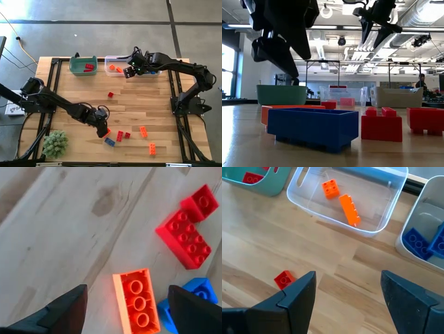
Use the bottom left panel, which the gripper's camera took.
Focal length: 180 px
- teleop check: sideways distance from claw to the blue block at <203, 290>?
A: left: 89 mm B: right: 89 mm
- B
- Question for the scene: gripper goes 100 mm ahead in its facing direction — is the blue block at <203, 290> still beyond it?
A: No B: Yes
- A
